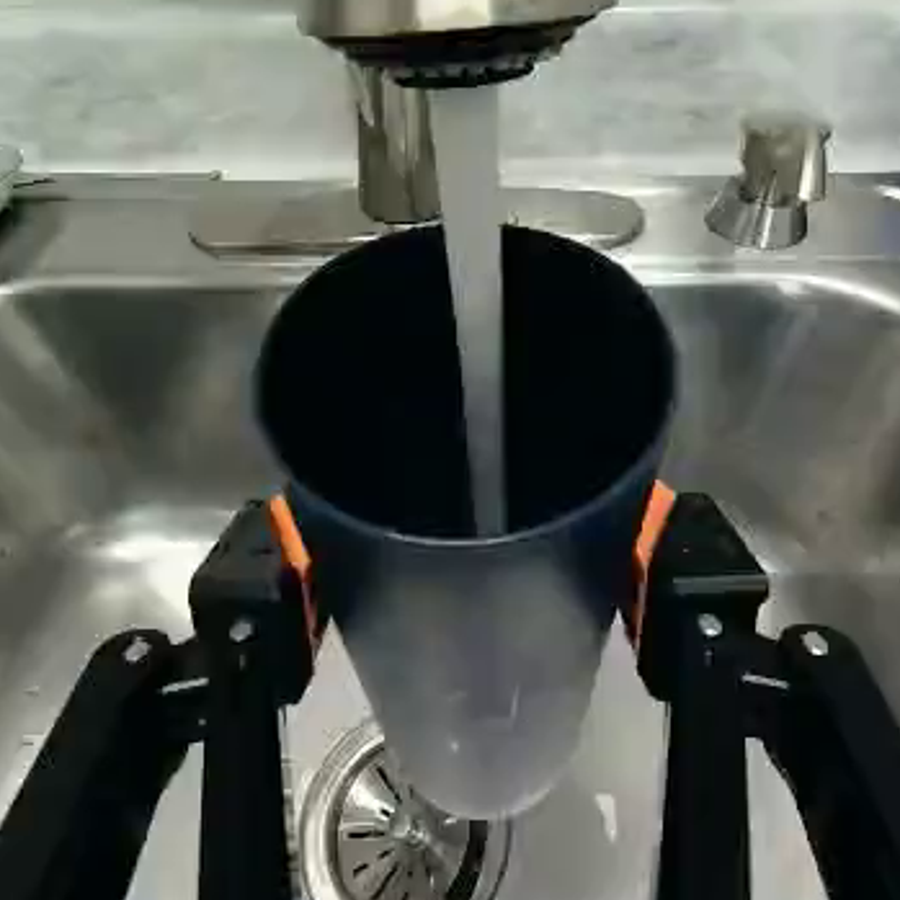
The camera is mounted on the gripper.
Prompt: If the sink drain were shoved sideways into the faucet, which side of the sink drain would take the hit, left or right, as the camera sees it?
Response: right

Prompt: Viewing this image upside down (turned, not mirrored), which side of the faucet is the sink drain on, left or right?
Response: right

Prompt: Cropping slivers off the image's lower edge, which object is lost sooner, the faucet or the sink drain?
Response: the sink drain

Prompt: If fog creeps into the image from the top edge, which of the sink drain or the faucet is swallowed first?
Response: the faucet

